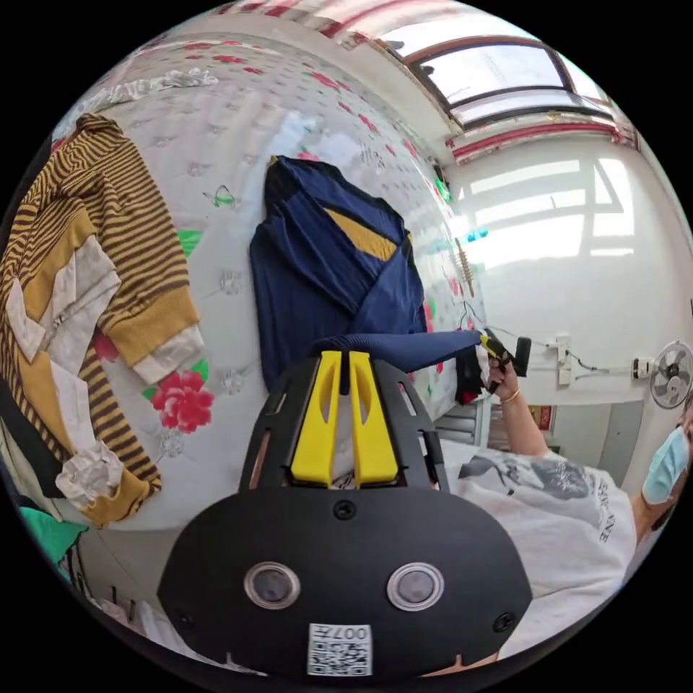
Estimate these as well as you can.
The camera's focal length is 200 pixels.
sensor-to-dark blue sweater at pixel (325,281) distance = 32 cm
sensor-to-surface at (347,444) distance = 34 cm
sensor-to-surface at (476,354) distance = 70 cm
